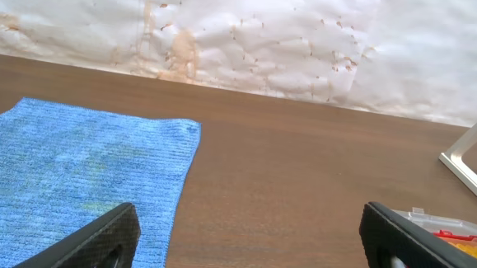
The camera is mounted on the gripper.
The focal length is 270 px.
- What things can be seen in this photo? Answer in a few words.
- Blue cloth, brown tabletop, stained white backdrop, dark gripper fingers, white frame-like object, colorful partly visible item.
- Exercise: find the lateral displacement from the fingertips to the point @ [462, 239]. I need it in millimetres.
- Right 206mm
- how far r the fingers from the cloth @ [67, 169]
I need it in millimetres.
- 317mm
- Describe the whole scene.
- A brown tabletop stands in front of a wrinkled, stained white sheet, with a light blue cloth spread out on the left. Two dark gripper fingers reach in from the bottom edge. On the right, a white frame-like object and a colorful item with clear, red and yellow parts are partly in view.
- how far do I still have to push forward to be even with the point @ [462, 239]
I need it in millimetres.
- 121mm
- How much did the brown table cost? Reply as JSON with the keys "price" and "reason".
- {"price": null, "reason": "The photo can't show what the table cost."}
